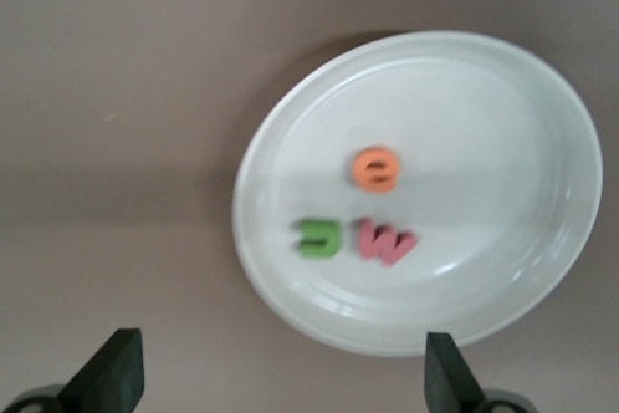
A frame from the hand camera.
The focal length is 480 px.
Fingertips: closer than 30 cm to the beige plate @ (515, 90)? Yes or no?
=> Yes
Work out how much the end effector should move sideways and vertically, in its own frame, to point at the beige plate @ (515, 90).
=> 11.1 cm right and 8.9 cm up
